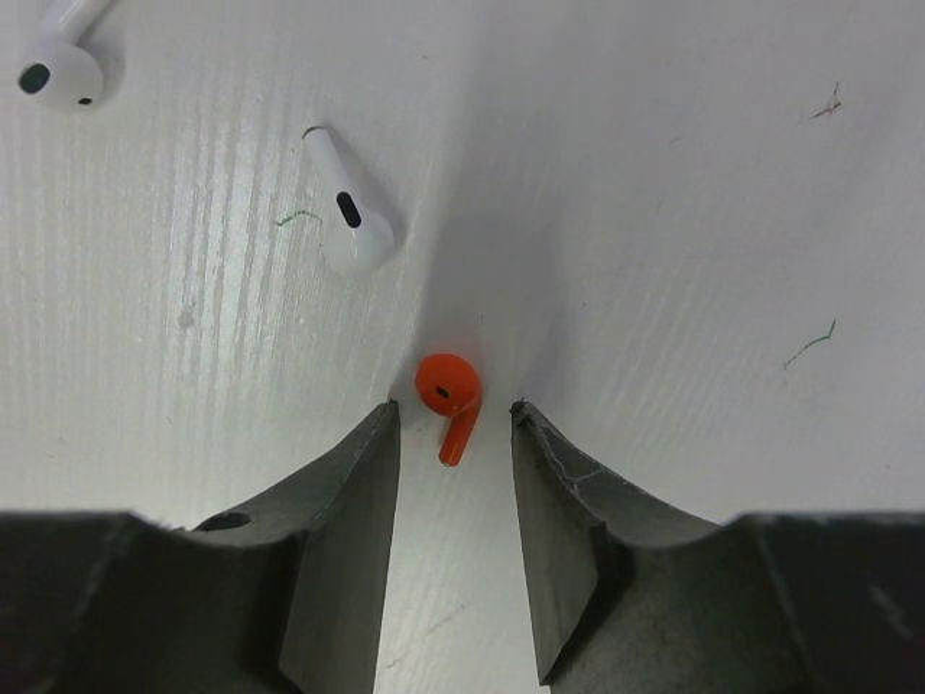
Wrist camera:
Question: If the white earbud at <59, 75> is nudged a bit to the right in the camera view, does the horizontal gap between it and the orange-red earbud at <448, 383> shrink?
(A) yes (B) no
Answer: A

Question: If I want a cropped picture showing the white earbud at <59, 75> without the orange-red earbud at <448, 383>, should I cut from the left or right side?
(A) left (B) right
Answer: B

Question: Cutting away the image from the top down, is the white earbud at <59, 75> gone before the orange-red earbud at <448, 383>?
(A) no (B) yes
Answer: B

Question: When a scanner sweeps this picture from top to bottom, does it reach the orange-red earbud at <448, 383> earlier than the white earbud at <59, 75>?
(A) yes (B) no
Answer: B

